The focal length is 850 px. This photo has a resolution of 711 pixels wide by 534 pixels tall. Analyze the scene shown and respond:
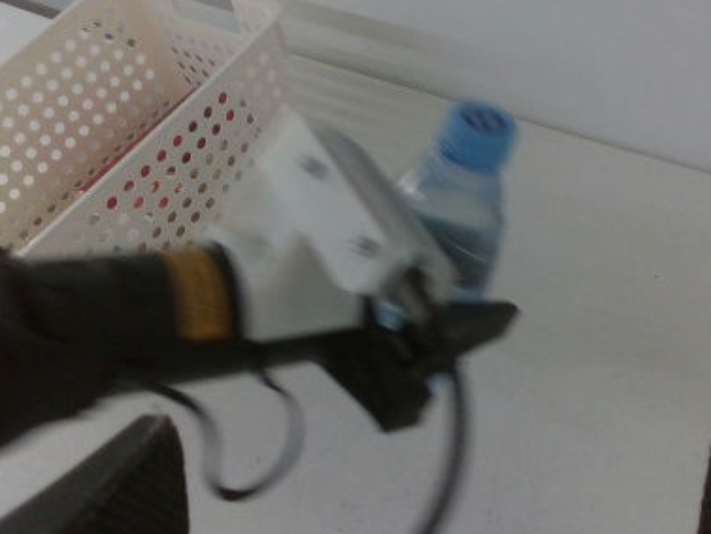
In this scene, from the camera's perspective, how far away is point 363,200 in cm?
30.2

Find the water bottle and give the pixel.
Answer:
(459,197)

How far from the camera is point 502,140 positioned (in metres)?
0.36

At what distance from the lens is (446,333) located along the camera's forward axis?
13.48 inches

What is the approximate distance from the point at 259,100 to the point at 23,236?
23.5 centimetres

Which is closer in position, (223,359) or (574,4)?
(223,359)

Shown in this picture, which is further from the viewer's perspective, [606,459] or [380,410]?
[606,459]

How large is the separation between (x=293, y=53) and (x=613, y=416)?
0.47m

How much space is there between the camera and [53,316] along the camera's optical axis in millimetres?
294

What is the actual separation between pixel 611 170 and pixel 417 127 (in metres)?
0.16

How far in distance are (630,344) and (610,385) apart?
33 millimetres

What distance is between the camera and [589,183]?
0.62 meters

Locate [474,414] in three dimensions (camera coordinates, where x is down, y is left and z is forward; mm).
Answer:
(92, -75, 535)

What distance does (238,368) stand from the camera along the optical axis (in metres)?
0.33

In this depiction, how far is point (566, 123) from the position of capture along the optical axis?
2.204 ft

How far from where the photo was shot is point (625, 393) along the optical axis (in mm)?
522

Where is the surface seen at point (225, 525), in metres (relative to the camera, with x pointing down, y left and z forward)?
(0.155, 0.078, 0.523)

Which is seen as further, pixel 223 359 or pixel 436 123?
pixel 436 123
